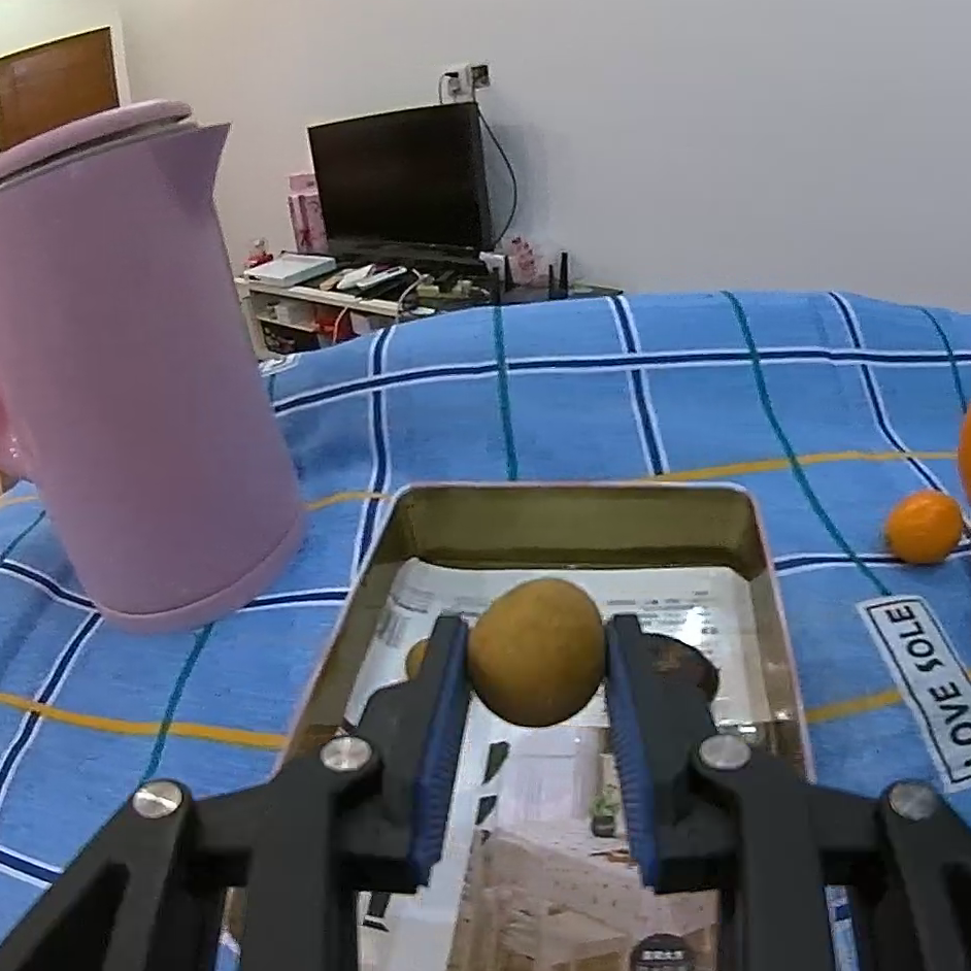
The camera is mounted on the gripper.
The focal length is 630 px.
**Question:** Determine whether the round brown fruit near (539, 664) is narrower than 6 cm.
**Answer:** Yep

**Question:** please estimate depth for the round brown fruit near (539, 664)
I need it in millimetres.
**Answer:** 104 mm

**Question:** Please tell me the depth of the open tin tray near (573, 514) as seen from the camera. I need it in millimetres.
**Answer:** 267 mm

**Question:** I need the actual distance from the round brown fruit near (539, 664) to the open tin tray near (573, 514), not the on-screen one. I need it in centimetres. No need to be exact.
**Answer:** 16 cm

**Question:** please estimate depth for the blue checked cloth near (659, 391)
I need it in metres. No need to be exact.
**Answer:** 0.36 m

